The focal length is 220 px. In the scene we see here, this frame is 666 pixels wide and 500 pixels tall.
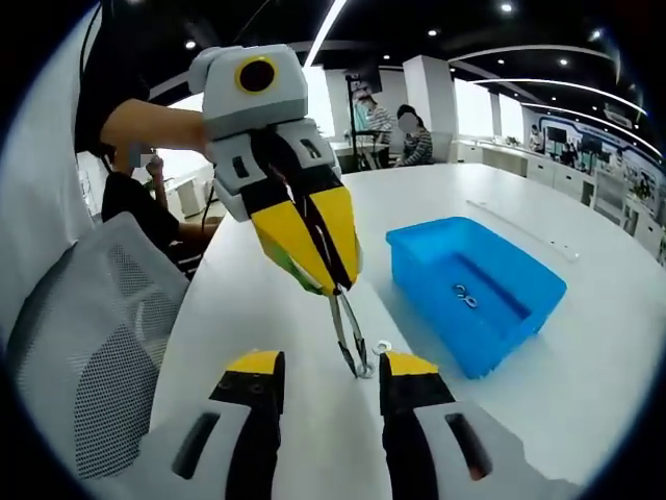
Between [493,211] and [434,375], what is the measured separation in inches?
17.29

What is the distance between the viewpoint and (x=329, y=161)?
12.0 centimetres

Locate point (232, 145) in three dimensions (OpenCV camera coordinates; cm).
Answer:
(-6.7, -7.2, 12.2)

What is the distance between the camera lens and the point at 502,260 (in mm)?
191

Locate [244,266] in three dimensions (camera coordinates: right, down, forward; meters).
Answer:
(-0.134, 0.017, 0.309)

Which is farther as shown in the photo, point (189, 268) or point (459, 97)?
point (459, 97)

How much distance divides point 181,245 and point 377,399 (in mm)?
910

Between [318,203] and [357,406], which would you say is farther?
[357,406]

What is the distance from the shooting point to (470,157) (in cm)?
249.8

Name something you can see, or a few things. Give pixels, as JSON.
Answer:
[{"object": "tweezers", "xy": [349, 331]}, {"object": "washer", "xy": [364, 369]}]

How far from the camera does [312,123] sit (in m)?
0.142

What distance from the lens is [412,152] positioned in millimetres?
1888

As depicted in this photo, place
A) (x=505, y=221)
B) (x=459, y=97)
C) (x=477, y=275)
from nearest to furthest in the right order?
1. (x=477, y=275)
2. (x=505, y=221)
3. (x=459, y=97)

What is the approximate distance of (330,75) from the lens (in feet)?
11.087

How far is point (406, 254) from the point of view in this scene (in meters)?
0.194

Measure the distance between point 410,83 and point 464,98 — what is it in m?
1.575

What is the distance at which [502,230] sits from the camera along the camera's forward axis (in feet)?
0.992

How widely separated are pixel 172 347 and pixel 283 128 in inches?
9.54
